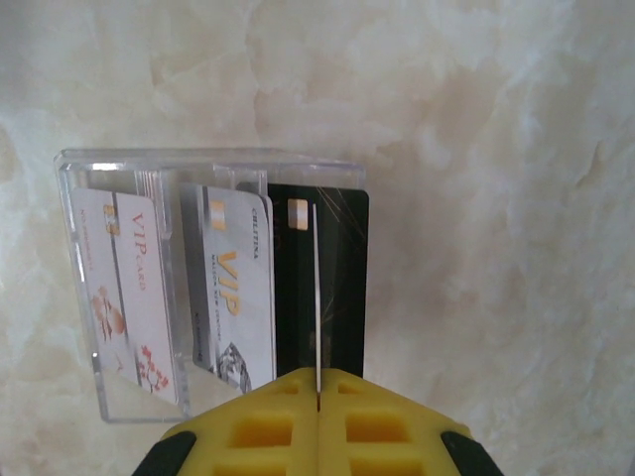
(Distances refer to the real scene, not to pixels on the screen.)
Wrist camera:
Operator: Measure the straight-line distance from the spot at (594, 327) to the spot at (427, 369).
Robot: Around 126 mm, point to point.
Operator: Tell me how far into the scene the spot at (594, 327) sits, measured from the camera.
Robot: Roughly 264 mm.
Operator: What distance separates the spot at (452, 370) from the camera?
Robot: It's roughly 246 mm from the lens.
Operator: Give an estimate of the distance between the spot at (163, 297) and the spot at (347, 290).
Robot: Just about 69 mm.
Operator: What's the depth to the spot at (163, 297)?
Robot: Estimated at 146 mm.
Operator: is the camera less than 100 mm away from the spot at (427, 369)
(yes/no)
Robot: no
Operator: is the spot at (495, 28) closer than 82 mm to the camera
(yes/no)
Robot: no
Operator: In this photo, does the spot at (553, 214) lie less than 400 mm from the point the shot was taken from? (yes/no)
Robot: yes
